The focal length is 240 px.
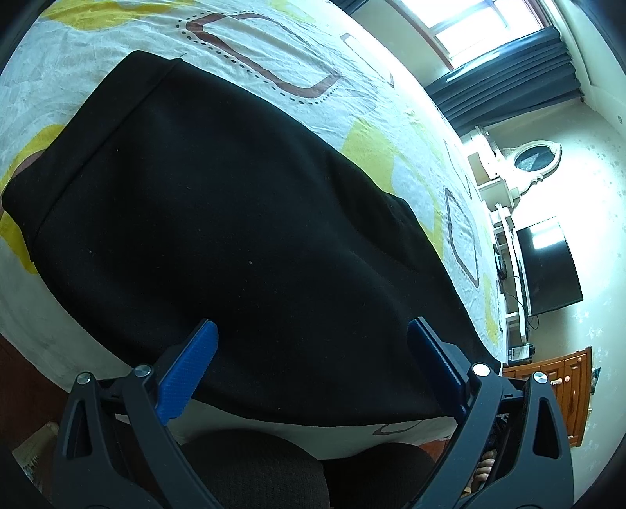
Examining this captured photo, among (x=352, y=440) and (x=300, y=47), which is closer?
(x=352, y=440)

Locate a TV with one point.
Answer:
(548, 266)

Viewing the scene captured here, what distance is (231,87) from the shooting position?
139 millimetres

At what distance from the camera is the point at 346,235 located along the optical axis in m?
0.19

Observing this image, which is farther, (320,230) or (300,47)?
(300,47)

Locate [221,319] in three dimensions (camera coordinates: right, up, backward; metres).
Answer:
(-0.046, -0.034, -0.112)

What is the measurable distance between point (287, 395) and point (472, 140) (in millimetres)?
3556

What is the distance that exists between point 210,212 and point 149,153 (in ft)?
0.17

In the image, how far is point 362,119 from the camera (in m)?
0.33

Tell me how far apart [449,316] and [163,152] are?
35.3cm

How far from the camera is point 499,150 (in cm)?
237.1

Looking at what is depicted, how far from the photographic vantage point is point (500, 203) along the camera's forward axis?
2008 millimetres

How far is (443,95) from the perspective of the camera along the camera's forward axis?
234.6 cm

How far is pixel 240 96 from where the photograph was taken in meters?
0.14

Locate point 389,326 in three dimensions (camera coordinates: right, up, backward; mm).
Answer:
(62, -59, -181)

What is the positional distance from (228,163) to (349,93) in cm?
32.1

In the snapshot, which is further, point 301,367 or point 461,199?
point 461,199

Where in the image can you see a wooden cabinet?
[563, 392]

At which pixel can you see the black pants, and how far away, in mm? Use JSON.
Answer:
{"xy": [243, 219], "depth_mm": 127}

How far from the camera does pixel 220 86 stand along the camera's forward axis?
13.4cm
